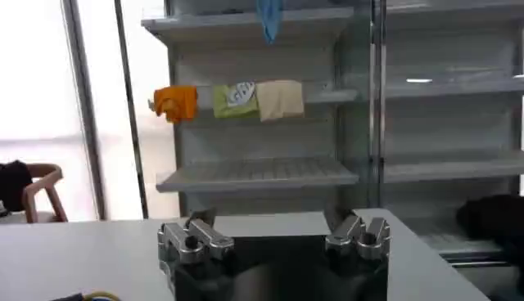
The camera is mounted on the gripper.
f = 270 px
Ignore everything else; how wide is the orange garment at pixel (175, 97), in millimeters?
184 mm
